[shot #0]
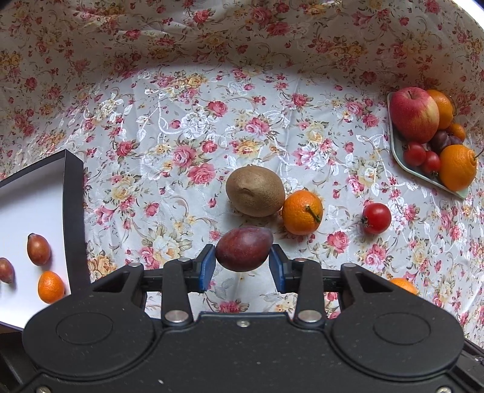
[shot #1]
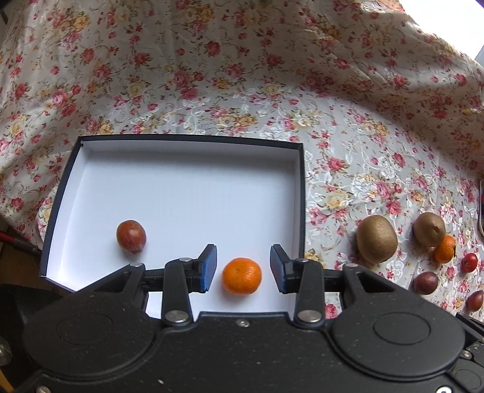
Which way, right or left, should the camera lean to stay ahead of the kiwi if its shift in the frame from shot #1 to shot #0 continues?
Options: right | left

left

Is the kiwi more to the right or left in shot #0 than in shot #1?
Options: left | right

left

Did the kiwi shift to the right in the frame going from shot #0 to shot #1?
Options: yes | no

yes

